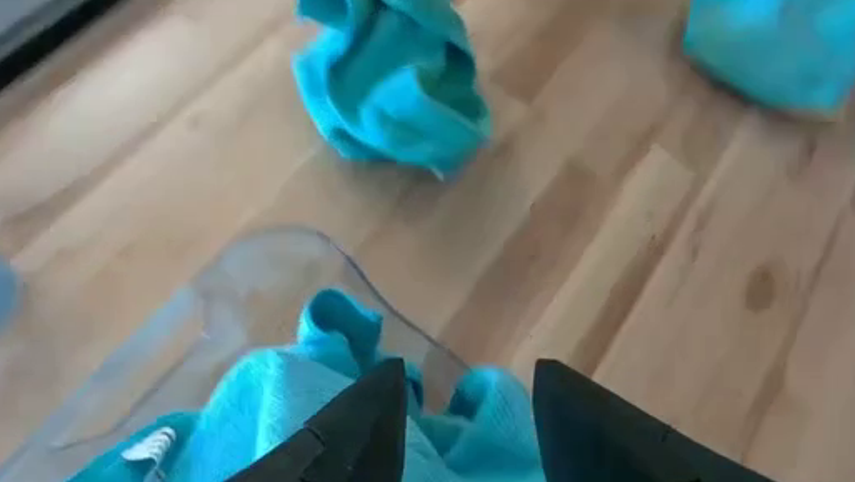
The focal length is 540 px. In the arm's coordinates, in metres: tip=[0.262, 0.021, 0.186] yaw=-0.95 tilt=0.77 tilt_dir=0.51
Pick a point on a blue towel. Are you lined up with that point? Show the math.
Blue towel: at (384, 70)
Going straight down, the gripper lands at: (435, 443)
Gap right in the picture ≈ -0.023 m
Gap up in the picture ≈ 0.221 m
Picture right, in the arm's axes = (cos(yaw), sin(yaw)) = (cos(-0.95), sin(-0.95)) = (0.582, -0.813)
Picture up, in the arm's axes = (-sin(yaw), cos(yaw)) = (0.813, 0.582)
Move = gap right · picture right + gap up · picture up = -0.023 · (0.582, -0.813) + 0.221 · (0.813, 0.582) = (0.166, 0.147) m
Target = tip + move = (0.262, 0.021) + (0.166, 0.147) = (0.428, 0.168) m
Distance to move = √(0.166² + 0.147²) = 0.222 m
Lined up (within 0.02 m)? 0.222 ≥ 0.02, so no
